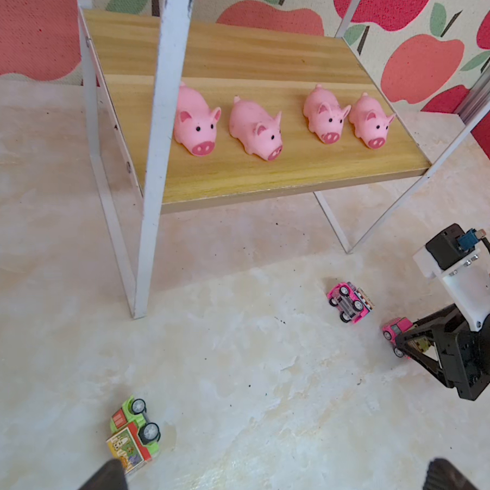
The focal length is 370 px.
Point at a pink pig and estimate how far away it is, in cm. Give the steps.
Position in the image: (251, 126)
Edge pixels: (229, 119), (282, 139)
Apparent size = sqrt((282 - 229)**2 + (139 - 119)**2) = 57 px
Real size ~ 4.4 cm
Depth = focal length * real size / apparent size = 370 * 4.4 / 57 = 28.6 cm
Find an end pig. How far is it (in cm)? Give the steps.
Position in the image: (368, 117)
Edge pixels: (352, 108), (387, 135)
Apparent size = sqrt((387 - 352)**2 + (135 - 108)**2) = 44 px
Real size ~ 4.1 cm
Depth = focal length * real size / apparent size = 370 * 4.1 / 44 = 34.5 cm
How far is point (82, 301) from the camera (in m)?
0.35
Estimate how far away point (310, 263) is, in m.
0.47
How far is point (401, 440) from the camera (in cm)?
39.4
